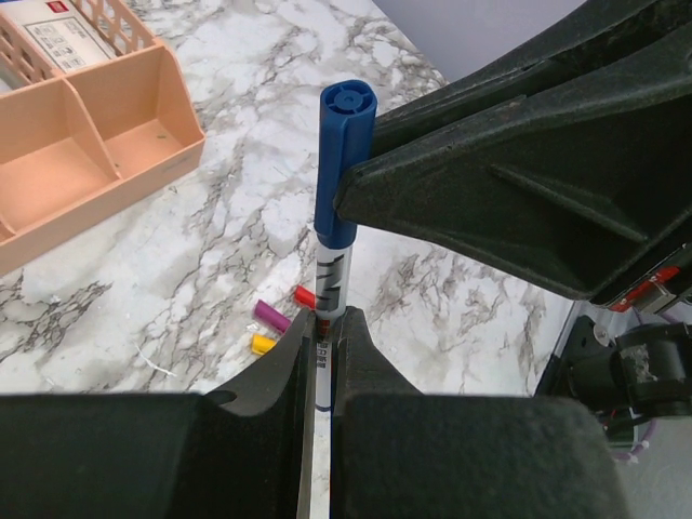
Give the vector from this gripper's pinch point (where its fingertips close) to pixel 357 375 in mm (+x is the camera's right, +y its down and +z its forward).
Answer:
(9, 4, -63)

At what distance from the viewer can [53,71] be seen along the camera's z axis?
0.922ft

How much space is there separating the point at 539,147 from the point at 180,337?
31.1 centimetres

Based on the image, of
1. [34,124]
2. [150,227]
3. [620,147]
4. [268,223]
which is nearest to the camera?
[620,147]

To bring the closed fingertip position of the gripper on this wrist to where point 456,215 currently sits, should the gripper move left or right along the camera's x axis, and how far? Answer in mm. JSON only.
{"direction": "right", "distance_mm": 34}

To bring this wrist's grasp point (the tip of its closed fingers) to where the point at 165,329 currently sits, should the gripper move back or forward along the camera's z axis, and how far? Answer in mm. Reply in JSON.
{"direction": "forward", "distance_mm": 184}

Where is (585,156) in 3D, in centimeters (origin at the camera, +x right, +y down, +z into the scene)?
(5.5, -2.6, 9.9)

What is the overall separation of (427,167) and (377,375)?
46mm

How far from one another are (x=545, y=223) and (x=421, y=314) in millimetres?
346

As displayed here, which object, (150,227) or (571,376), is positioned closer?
(150,227)

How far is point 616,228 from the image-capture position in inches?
4.15

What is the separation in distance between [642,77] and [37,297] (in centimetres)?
36.4

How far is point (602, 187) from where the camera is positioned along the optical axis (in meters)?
0.11

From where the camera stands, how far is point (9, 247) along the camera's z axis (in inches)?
10.94

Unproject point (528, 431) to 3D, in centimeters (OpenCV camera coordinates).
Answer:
(1.4, 1.3, 3.2)

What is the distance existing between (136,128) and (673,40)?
404 mm

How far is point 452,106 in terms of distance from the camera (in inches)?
4.07

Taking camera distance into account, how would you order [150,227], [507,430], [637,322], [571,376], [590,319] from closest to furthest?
[507,430]
[150,227]
[571,376]
[590,319]
[637,322]

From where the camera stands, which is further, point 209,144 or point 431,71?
point 431,71

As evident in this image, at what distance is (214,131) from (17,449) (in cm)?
43.5

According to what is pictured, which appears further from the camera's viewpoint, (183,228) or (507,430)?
(183,228)

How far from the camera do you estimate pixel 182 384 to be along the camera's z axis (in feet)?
1.06

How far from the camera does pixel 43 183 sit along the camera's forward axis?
310 mm

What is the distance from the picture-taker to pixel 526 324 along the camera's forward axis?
51.7 centimetres

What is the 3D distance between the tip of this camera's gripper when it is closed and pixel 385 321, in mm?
284

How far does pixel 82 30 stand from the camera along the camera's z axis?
0.36 m

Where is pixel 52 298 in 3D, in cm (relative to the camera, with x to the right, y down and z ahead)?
(-21.7, 2.5, 30.6)
